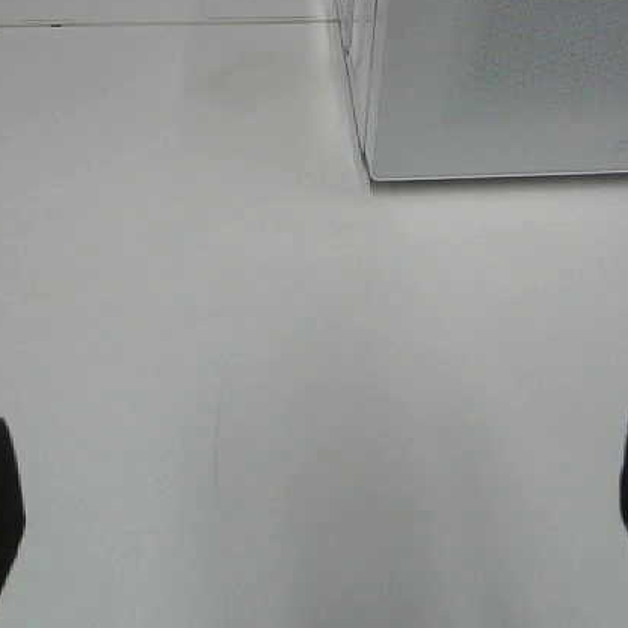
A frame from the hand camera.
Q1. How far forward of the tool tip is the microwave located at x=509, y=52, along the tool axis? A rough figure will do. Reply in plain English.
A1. To be level with the microwave, the gripper must still advance 38 cm.

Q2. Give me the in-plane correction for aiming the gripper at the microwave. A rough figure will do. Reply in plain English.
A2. In its own frame, the gripper should go toward the microwave by 13 cm right and 3 cm up.

